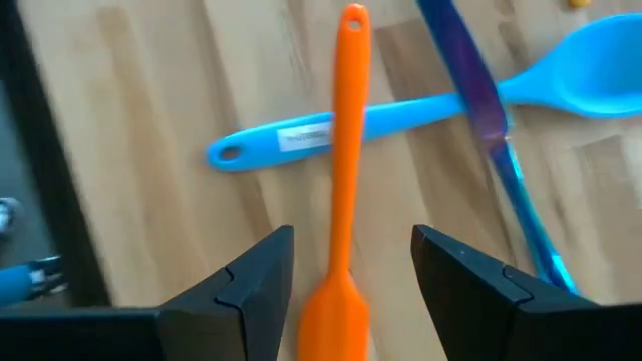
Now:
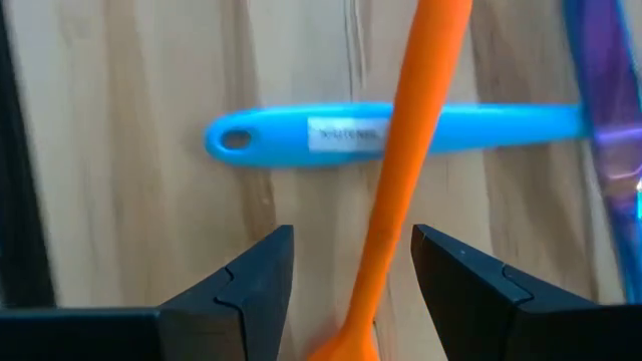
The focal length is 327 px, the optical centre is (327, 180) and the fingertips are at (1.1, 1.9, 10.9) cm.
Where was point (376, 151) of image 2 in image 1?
[328, 145]
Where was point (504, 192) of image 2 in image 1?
[425, 160]
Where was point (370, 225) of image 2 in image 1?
[332, 201]
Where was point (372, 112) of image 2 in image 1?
[320, 119]
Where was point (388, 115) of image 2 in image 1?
[331, 120]
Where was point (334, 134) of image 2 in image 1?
[296, 139]
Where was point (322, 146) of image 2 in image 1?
[290, 148]
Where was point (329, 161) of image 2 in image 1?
[297, 158]
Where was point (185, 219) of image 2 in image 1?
[199, 217]
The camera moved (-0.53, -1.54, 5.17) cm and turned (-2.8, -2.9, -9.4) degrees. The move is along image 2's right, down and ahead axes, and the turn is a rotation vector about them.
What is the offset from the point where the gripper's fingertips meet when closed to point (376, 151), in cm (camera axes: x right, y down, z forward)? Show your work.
Match in image 1: (328, 145)
Lens distortion: small
With the camera's turn undone = (328, 145) rotated by (2.8, 2.9, 9.4) degrees = (352, 131)
Disparity in x = 352 - 376 = -24 px
Pixels from centre = 352 - 327 = 25 px
Depth = (focal length · move right - pixels from centre · move ahead) / disparity = (327 · (-0.53) - 25 · 5.17) / (-24) = (-173.31 - 129.25) / (-24) = -302.56 / (-24) = 12.6 cm
Right of the camera = (x - centre x) · depth / focal length = (376 - 327) · 12.6 / 327 = 1.9 cm
Down from the camera = (y - centre y) · depth / focal length = (151 - 180) · 12.6 / 327 = -1.1 cm
From the fingertips = (right, down, depth) - fingertips = (1.9, -1.1, 12.6) - (1.1, 1.9, 10.9) = (0.8, -3.0, 1.7) cm
Between the fingers? no
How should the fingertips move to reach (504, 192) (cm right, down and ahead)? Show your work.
Match in image 1: (425, 160)
Lens distortion: small
With the camera's turn undone = (425, 160) rotated by (2.8, 2.9, 9.4) degrees = (447, 162)
Disparity in x = 447 - 504 = -57 px
Pixels from centre = 447 - 327 = 120 px
Depth = (focal length · move right - pixels from centre · move ahead) / disparity = (327 · (-0.53) - 120 · 5.17) / (-57) = (-173.31 - 620.4) / (-57) = -793.71 / (-57) = 13.9 cm
Right of the camera = (x - centre x) · depth / focal length = (504 - 327) · 13.9 / 327 = 7.5 cm
Down from the camera = (y - centre y) · depth / focal length = (192 - 180) · 13.9 / 327 = 0.5 cm
From the fingertips = (right, down, depth) - fingertips = (7.5, 0.5, 13.9) - (1.1, 1.9, 10.9) = (6.4, -1.4, 3.0) cm
Between the fingers? no
